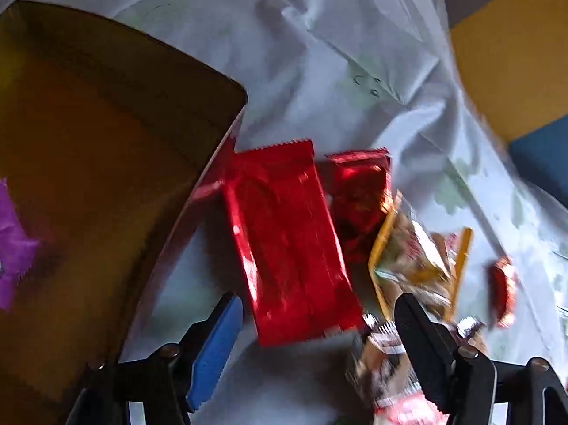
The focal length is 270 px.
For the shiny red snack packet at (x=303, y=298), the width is 0.051m.
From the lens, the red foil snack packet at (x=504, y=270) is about 0.236m away.
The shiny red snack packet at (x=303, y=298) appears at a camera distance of 0.137m.
